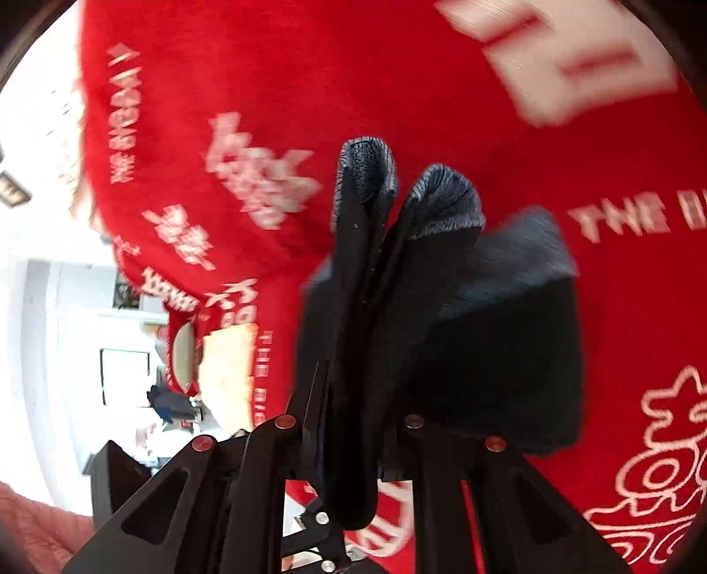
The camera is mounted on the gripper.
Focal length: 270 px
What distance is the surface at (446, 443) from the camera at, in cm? Estimated at 6.5cm.
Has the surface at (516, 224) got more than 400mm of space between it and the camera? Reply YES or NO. NO
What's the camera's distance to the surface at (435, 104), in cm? It's roughly 15.0cm from the lens.
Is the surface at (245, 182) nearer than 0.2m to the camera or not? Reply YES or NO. NO
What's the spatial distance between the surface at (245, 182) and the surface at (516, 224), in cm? 30.0cm
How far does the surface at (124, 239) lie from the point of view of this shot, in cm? I'd estimate 60.4cm.
